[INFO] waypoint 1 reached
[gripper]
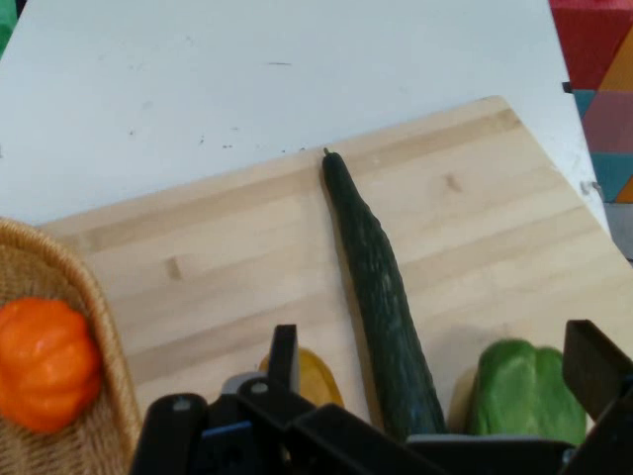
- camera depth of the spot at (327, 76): 62.4 cm
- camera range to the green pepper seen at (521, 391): 35.6 cm
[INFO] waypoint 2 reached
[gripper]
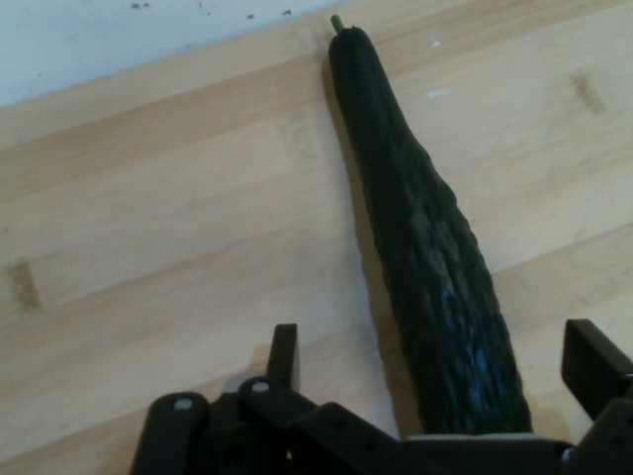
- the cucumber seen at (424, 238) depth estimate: 20.8 cm
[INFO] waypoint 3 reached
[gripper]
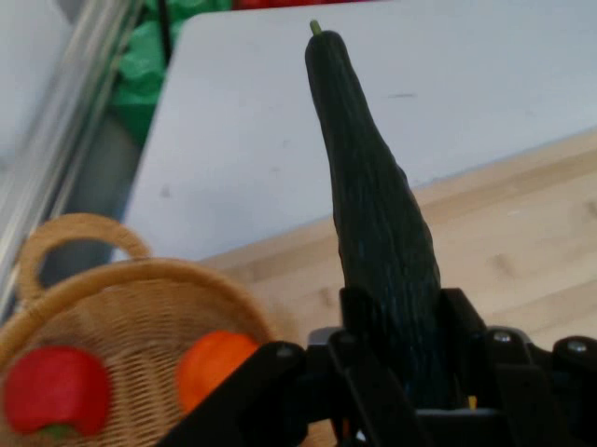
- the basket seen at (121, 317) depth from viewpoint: 49.3 cm
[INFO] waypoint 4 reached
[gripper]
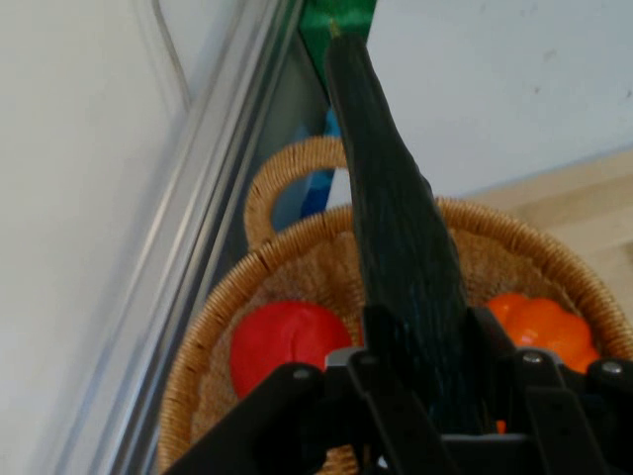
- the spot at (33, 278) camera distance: 45.1 cm
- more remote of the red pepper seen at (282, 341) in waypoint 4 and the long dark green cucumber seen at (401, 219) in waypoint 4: The red pepper
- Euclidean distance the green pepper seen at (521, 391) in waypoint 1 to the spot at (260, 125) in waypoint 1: 35.4 cm
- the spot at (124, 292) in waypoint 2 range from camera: 23.4 cm
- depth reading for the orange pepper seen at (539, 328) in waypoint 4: 31.3 cm
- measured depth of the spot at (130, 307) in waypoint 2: 23.2 cm
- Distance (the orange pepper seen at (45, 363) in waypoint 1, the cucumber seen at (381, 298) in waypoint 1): 21.8 cm
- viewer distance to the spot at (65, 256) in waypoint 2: 23.8 cm
